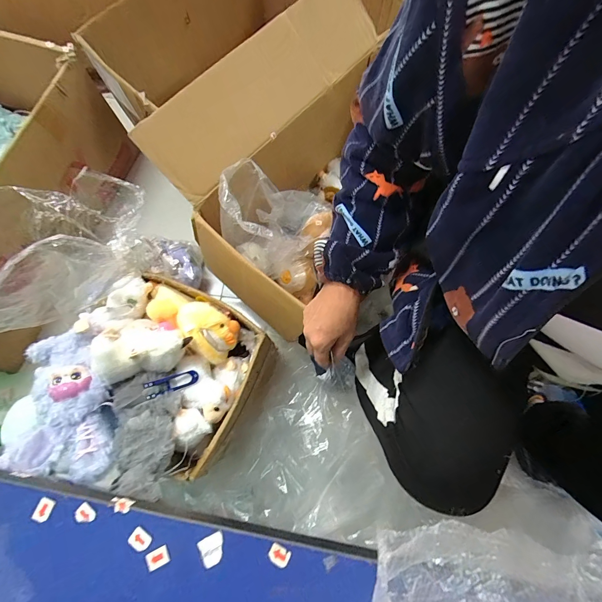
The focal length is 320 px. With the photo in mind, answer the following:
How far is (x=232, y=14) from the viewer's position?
0.946 m

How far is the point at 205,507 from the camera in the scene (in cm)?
52.2

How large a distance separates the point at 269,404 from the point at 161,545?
0.429 meters

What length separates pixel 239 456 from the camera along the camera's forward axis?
593 mm

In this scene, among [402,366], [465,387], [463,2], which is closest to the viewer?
[463,2]

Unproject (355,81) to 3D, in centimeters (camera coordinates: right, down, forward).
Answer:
(11.5, -45.9, 67.7)

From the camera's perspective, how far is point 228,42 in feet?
3.351

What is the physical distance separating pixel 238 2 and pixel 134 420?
3.715 ft

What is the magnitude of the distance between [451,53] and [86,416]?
1.900 feet

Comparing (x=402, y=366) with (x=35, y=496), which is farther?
(x=402, y=366)

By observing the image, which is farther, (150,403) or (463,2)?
(150,403)

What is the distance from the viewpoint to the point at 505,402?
1.116ft

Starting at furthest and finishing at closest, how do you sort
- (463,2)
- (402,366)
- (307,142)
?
(307,142)
(402,366)
(463,2)

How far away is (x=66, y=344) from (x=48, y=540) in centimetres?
37.1

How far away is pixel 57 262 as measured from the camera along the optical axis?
0.405 metres

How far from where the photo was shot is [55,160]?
67.3cm

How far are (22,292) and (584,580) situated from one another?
1.940ft

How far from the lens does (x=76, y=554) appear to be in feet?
0.652

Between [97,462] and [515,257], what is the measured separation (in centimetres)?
54.0

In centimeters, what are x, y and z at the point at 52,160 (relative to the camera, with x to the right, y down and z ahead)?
(-51.5, -29.1, 67.0)

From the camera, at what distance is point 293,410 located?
59.2cm

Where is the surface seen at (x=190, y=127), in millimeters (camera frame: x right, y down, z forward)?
(-183, -288, 537)

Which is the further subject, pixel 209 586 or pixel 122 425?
pixel 122 425
